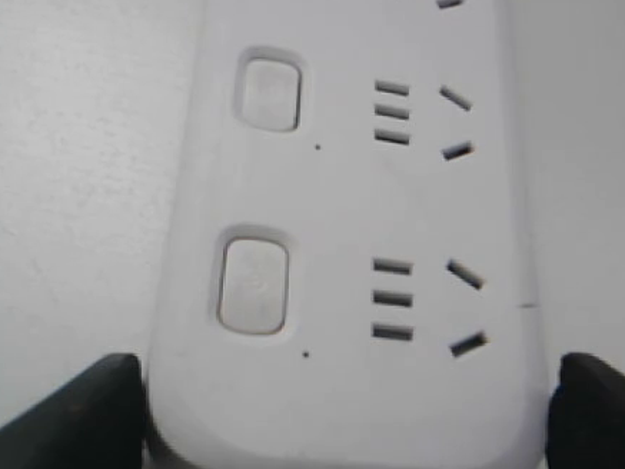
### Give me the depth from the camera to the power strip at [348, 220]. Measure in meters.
~0.131 m

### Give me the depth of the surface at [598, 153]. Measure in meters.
~0.198 m

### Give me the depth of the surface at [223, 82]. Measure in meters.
~0.143 m

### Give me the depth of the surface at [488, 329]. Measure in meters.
~0.126 m

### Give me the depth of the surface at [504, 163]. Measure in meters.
~0.145 m

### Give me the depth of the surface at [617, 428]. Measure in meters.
~0.096 m

